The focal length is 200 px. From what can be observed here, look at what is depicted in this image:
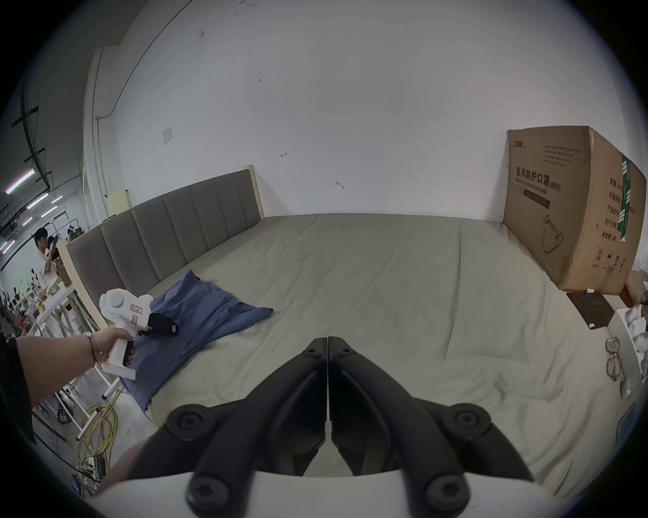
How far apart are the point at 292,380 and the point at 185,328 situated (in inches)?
20.13

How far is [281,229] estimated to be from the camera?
40.27 inches

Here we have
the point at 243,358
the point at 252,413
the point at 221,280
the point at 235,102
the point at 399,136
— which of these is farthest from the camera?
the point at 235,102

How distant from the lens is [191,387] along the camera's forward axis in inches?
11.05

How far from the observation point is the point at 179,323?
433mm

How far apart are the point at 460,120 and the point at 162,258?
1.543 m

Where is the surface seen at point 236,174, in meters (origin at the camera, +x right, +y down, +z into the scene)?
(-0.540, -0.521, 1.069)

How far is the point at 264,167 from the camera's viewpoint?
1.180 m

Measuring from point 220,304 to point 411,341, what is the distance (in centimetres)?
47.4

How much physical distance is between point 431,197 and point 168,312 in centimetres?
121.1

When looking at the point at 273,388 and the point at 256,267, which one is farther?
the point at 256,267

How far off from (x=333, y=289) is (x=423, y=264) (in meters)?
0.284

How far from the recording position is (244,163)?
1.219 meters

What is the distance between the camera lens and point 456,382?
9.18 inches

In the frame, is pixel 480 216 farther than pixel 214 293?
Yes

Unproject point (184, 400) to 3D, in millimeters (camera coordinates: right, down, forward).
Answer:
(-269, 271, 252)

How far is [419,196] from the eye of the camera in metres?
0.925

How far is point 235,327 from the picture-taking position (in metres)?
0.415

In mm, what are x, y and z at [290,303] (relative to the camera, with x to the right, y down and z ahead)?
(-84, 111, 483)

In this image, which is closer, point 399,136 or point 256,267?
point 256,267

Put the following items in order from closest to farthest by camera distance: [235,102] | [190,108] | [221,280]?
[221,280]
[235,102]
[190,108]

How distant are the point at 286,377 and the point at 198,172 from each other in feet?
6.279

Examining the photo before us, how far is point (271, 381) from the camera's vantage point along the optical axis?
6.9 cm
